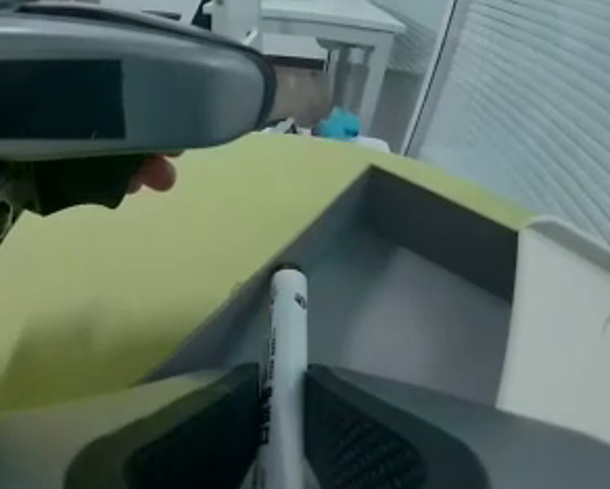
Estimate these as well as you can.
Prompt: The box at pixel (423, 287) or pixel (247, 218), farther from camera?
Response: pixel (247, 218)

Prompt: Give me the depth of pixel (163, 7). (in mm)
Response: 2152

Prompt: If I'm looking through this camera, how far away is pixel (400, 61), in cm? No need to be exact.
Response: 103

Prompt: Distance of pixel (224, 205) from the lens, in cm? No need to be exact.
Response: 27

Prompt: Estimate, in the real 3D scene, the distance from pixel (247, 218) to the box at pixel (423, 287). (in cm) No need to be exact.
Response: 15

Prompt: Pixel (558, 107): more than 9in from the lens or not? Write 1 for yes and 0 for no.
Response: 1

